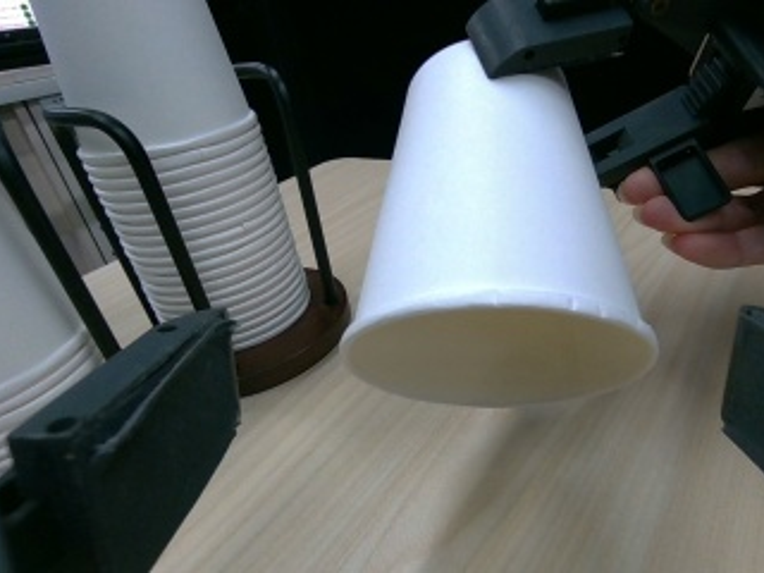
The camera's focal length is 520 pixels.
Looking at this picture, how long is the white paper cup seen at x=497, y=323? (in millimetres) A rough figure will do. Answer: 92
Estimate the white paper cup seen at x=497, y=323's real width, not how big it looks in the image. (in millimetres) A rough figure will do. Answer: 59
